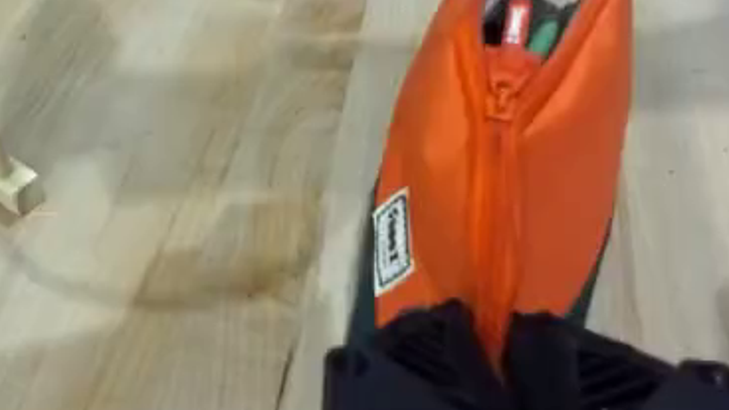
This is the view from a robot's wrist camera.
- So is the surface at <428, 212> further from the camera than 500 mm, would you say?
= no
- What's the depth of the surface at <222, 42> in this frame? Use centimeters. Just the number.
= 39.2
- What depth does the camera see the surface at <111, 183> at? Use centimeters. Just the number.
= 32.0
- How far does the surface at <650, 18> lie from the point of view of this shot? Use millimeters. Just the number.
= 436
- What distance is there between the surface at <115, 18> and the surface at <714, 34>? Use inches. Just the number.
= 13.1
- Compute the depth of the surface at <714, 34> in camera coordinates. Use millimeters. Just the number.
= 430
